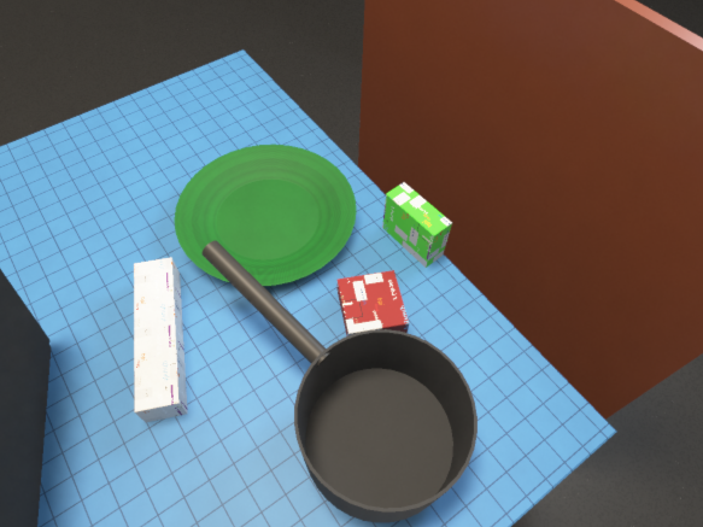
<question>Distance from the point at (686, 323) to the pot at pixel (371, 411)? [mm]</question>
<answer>520 millimetres</answer>
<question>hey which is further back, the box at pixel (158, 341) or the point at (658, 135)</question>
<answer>the point at (658, 135)</answer>
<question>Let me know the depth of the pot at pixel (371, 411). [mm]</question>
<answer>570 millimetres</answer>
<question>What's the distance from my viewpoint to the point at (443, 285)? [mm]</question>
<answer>667 millimetres</answer>
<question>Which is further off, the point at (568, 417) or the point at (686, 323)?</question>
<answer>the point at (686, 323)</answer>
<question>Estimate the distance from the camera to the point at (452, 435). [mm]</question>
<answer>555 millimetres</answer>
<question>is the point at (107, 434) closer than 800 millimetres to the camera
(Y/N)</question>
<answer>Y</answer>
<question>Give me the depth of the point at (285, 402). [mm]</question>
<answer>578 millimetres</answer>
